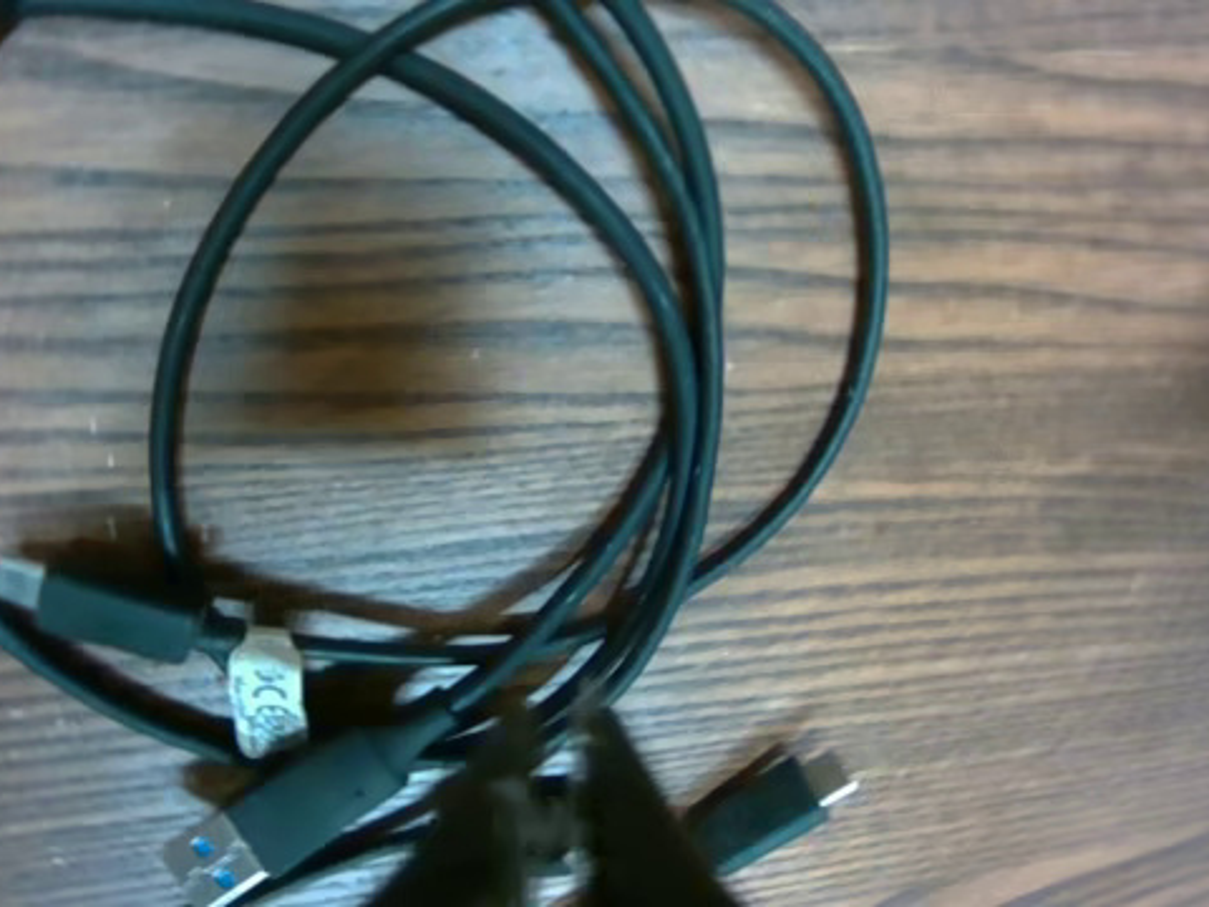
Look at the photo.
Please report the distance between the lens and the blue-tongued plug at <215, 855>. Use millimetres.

130 mm

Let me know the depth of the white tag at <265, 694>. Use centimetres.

12.5 cm

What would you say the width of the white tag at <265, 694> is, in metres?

0.011 m

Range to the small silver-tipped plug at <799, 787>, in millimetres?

151 mm

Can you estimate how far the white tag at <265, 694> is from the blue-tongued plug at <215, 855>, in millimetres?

30 mm

